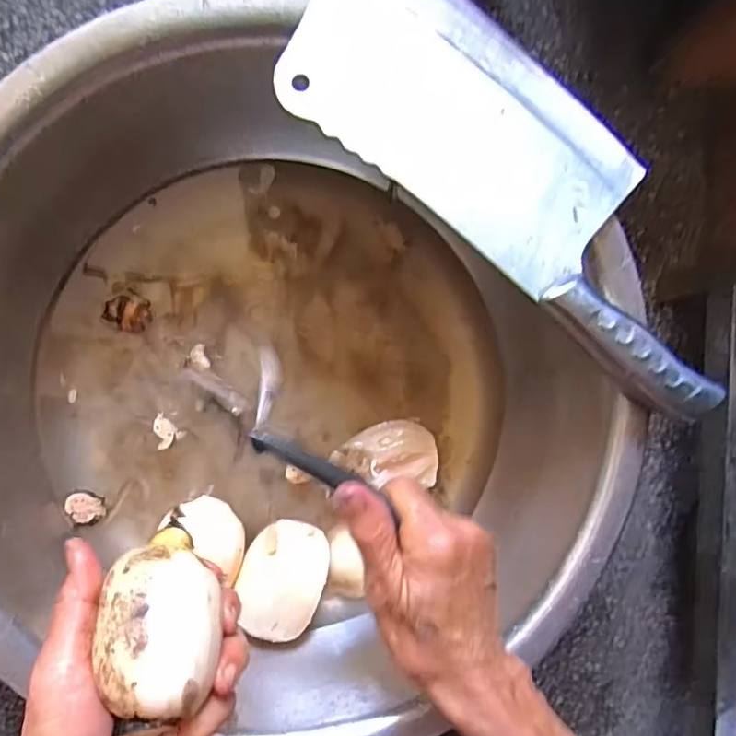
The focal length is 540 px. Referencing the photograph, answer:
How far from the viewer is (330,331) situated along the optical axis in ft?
1.372

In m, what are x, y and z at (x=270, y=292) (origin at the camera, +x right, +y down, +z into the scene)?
(-0.075, -0.053, 0.410)

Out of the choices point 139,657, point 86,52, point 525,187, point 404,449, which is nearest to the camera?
point 139,657

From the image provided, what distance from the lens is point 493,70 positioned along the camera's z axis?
34.1 centimetres

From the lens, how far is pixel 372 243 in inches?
16.63

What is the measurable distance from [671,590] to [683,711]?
11.4 cm

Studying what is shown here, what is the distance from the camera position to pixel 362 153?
0.311 meters

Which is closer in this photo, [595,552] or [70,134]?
[70,134]

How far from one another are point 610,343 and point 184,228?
28.6 cm

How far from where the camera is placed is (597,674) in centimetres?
47.6

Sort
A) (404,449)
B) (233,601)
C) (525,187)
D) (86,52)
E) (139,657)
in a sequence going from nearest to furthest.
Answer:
(139,657) < (233,601) < (86,52) < (525,187) < (404,449)

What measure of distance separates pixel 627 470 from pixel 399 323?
18.6 cm

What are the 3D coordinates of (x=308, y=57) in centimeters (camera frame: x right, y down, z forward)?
(-3.4, -15.8, 30.9)

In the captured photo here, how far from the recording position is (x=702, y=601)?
1.436 ft

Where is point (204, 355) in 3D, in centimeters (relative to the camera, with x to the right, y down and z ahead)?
(-11.9, -0.7, 38.2)

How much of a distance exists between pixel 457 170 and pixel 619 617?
1.336 ft

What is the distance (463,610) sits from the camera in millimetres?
260

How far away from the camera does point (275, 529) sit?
376 millimetres

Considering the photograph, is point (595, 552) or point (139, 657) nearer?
point (139, 657)

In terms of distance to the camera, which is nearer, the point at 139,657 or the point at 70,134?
the point at 139,657

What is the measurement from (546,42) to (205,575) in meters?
0.483

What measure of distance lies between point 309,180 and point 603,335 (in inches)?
8.90

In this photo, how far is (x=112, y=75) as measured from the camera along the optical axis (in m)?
0.301
